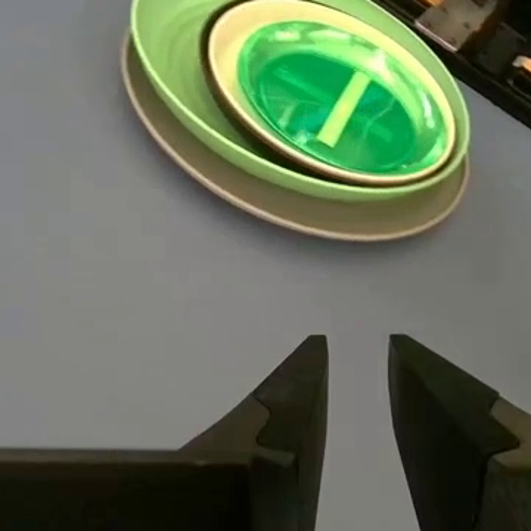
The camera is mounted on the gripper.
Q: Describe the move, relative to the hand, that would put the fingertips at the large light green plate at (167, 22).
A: Reaching the large light green plate means the fingers travel 4.3 inches to the left, 4.1 inches up and 10.4 inches forward.
